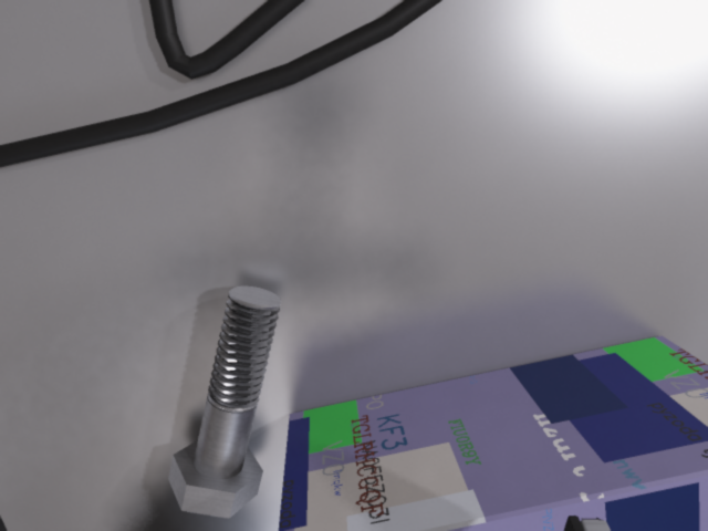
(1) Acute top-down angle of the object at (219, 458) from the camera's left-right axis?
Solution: 75 degrees.
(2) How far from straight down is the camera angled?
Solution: 16 degrees.
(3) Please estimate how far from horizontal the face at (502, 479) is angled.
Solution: 90 degrees.
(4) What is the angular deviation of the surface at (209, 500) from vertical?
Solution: 90 degrees.
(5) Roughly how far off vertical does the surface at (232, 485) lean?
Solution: 0 degrees.
